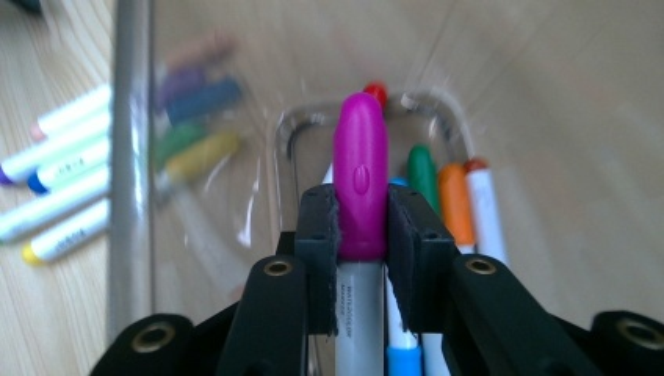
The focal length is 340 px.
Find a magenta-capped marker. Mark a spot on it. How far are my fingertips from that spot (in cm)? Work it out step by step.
Where the fingertips would meet: at (358, 208), depth ~ 11.2 cm
Magenta-capped marker: at (360, 133), depth ~ 11.1 cm
Ahead = object depth - fingertip depth = 11.1 - 11.2 = -0.1 cm
Right of the fingertips ~ 0.1 cm
Down from the fingertips ~ -2.4 cm
Distance = sqrt(ahead**2 + right**2 + down**2) = sqrt((-0.1)**2 + 0.1**2 + (-2.4)**2) = 2.4 cm
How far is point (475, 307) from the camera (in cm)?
6.1
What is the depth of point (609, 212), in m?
0.206
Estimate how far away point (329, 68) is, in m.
0.229
